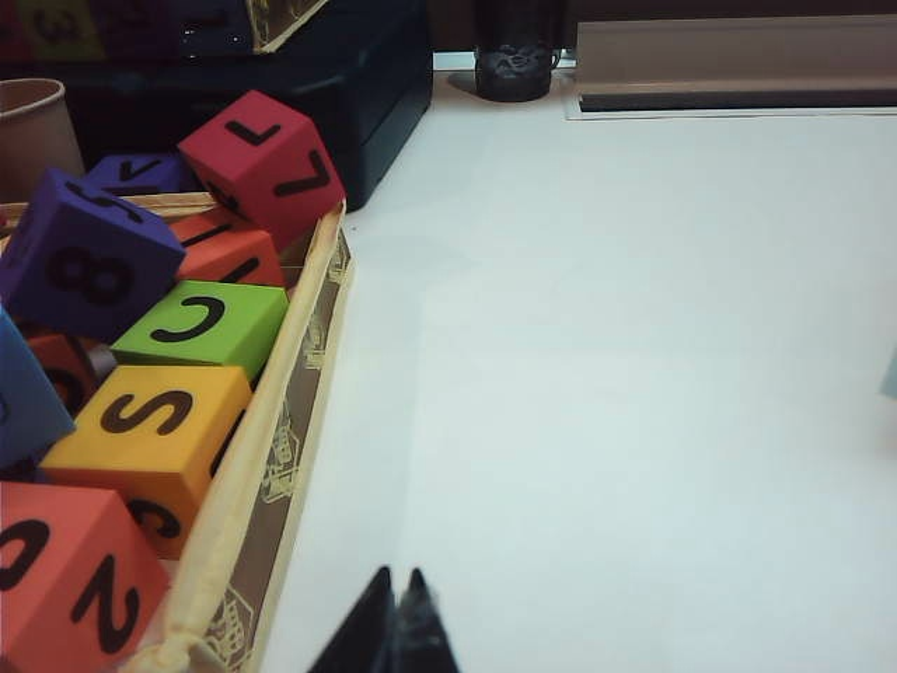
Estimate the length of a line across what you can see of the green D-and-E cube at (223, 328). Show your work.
True size ≈ 5.5 cm
Endpoints: (142, 317), (275, 335)
Size in pixels = √((275 - 142)² + (335 - 317)²) = 134 px
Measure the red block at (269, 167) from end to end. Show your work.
True size ≈ 7.1 cm
Endpoints: (226, 110), (313, 226)
Size in pixels = √((313 - 226)² + (226 - 110)²) = 145 px
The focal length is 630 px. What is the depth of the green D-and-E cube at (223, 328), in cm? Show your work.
Depth = focal length × true size / size in pixels = 630 × 5.5 / 134 = 25.9 cm
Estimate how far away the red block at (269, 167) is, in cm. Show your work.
Depth = focal length × true size / size in pixels = 630 × 7.1 / 145 = 30.8 cm
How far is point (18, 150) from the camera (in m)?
0.34
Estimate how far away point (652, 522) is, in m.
0.24
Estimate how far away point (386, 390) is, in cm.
29.9
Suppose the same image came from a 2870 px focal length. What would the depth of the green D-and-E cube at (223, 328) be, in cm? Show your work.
Depth = focal length × true size / size in pixels = 2870 × 5.5 / 134 = 117.8 cm
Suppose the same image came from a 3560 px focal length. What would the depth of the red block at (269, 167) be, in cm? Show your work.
Depth = focal length × true size / size in pixels = 3560 × 7.1 / 145 = 174.3 cm
